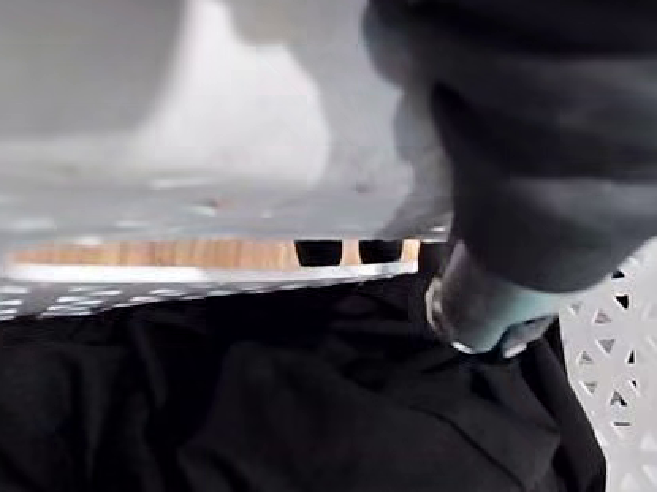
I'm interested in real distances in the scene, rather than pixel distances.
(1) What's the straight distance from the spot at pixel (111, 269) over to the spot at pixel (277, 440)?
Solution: About 6.8 cm, straight-line.
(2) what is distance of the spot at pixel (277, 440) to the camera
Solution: 14.0 cm.
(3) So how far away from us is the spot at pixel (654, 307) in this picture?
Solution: I'd estimate 15.5 cm.
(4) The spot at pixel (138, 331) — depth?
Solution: 16.6 cm.
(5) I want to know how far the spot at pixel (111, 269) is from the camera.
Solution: It's 10.7 cm away.
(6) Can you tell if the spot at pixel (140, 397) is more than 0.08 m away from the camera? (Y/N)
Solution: Y
